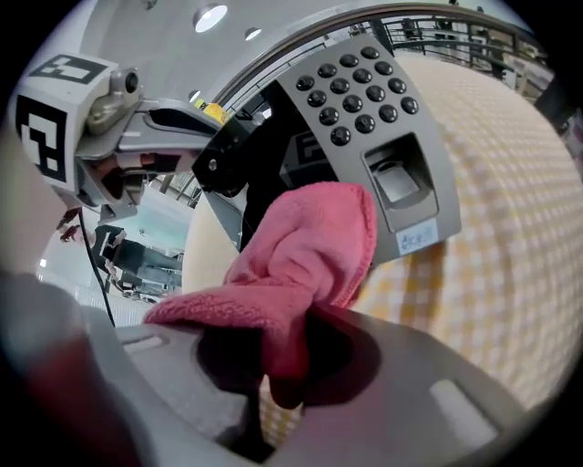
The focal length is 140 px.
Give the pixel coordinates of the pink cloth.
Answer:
(305, 252)

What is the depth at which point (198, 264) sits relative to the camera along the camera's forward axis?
1.230 feet
